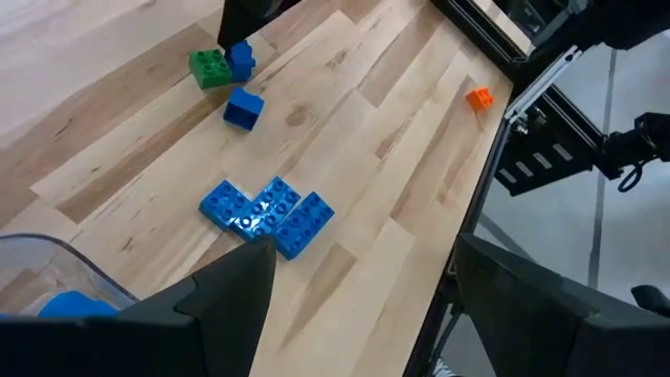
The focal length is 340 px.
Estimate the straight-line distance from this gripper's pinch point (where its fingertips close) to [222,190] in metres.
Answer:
0.221

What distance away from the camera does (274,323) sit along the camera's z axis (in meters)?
0.299

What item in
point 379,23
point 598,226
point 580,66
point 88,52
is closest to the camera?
point 88,52

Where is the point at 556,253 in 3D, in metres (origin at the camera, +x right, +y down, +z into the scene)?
(1.240, 0.353, 1.902)

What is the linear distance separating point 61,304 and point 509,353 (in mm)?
262

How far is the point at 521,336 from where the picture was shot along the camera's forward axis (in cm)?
7.4

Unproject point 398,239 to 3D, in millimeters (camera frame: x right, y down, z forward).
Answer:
(70, 55, 390)

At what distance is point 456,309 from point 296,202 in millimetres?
207

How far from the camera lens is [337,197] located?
1.225ft

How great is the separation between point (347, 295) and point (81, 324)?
0.319 m

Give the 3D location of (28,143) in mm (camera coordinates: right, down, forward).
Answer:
(-241, -37, 262)

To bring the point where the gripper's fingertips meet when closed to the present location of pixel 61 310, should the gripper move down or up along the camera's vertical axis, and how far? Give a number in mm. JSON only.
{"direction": "down", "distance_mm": 57}

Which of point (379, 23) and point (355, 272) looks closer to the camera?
point (355, 272)

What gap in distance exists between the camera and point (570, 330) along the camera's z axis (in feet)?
0.200

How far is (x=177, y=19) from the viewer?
0.359 metres

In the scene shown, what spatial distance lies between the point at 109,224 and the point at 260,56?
240mm

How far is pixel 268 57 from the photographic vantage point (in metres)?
0.397

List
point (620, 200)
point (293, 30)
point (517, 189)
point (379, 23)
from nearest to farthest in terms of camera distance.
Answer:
point (293, 30), point (379, 23), point (517, 189), point (620, 200)

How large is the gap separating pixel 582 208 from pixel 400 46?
2.264 metres

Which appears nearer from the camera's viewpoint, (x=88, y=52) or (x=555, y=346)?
(x=555, y=346)

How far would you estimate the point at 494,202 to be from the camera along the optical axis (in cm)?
181.3

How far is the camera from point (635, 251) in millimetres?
2290

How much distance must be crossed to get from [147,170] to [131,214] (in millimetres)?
41

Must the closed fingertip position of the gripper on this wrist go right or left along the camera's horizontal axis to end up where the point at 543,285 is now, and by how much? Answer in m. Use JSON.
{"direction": "right", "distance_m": 0.034}

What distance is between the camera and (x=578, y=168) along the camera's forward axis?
670 millimetres

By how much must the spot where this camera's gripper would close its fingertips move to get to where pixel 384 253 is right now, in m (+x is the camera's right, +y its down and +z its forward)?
(0.042, 0.050, 0.265)

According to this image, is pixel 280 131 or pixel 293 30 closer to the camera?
pixel 280 131
